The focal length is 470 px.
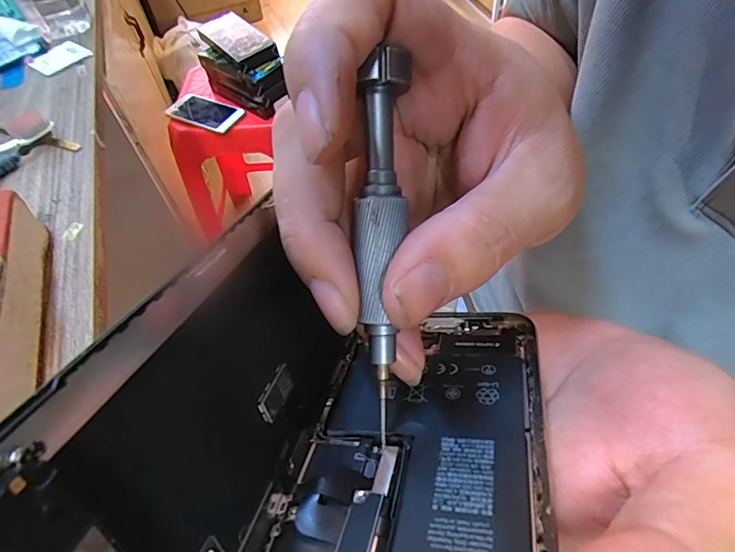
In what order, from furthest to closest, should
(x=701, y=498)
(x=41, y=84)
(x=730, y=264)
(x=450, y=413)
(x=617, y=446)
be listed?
(x=41, y=84) → (x=730, y=264) → (x=450, y=413) → (x=617, y=446) → (x=701, y=498)

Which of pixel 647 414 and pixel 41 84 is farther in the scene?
pixel 41 84

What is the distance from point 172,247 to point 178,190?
69.9 cm

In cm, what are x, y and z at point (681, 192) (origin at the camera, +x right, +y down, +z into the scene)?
(15.9, -4.2, 23.5)

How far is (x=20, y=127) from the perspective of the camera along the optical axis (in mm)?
381

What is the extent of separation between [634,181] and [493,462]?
196mm

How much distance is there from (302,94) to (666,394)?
0.120 m

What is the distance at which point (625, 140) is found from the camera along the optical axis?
9.60 inches

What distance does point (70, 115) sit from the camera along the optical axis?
1.354ft

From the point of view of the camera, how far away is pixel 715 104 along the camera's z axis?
8.26 inches

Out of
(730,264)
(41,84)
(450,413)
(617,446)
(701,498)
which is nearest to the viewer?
(701,498)

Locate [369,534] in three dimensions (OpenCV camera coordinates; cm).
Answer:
(0.1, 6.2, 11.2)

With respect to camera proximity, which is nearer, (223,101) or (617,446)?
(617,446)

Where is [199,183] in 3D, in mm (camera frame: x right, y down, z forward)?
(-364, -200, 1009)

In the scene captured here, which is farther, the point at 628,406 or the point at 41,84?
the point at 41,84

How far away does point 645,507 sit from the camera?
3.84 inches

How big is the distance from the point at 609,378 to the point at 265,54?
2.912ft

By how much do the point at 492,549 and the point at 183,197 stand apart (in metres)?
1.757

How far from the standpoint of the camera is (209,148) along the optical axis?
3.028 ft

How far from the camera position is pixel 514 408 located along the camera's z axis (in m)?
0.138

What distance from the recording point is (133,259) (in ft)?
3.212

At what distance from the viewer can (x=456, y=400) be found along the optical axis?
144mm

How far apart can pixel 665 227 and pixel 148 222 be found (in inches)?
37.02
